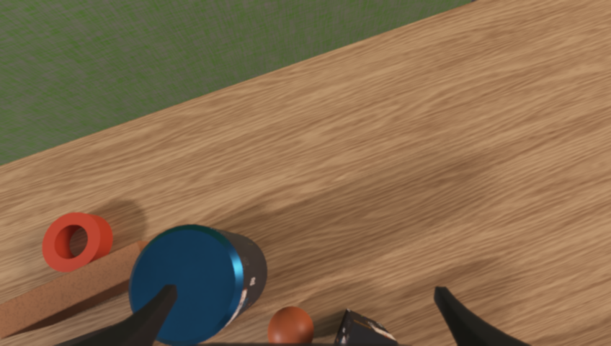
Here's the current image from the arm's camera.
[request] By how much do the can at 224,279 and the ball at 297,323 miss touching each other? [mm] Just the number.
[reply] 20
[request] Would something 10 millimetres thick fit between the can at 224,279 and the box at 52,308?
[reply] Yes
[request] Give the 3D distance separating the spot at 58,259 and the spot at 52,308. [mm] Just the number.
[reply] 58
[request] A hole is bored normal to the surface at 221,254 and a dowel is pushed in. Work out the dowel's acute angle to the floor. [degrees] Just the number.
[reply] 90
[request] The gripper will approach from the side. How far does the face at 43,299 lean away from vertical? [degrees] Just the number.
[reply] 90
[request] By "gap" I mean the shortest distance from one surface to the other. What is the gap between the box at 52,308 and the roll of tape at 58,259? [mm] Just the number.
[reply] 8
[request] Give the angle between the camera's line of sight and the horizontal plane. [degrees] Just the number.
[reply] 76
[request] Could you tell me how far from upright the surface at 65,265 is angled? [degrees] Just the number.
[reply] 90
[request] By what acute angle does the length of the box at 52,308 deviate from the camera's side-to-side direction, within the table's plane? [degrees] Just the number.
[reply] 25
